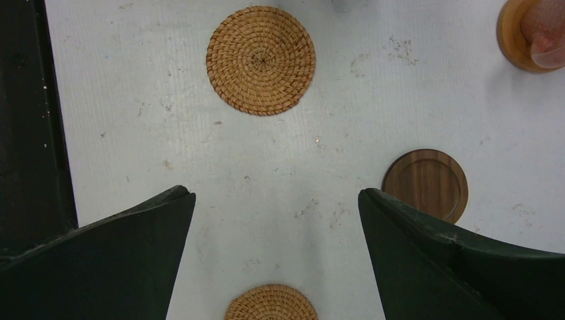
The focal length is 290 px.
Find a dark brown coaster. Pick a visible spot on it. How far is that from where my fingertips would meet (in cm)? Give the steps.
Where the fingertips would meet: at (274, 195), depth ≈ 14.9 cm
Dark brown coaster: at (424, 181), depth ≈ 29.5 cm
Ahead = object depth − fingertip depth = 29.5 − 14.9 = 14.6 cm
Right of the fingertips ≈ 15.1 cm
Down from the fingertips ≈ 0.4 cm
Distance = √(ahead² + right² + down²) = √(14.6² + 15.1² + 0.4²) = 21.0 cm
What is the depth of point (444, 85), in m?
0.297
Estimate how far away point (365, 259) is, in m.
0.301
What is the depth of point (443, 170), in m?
0.295
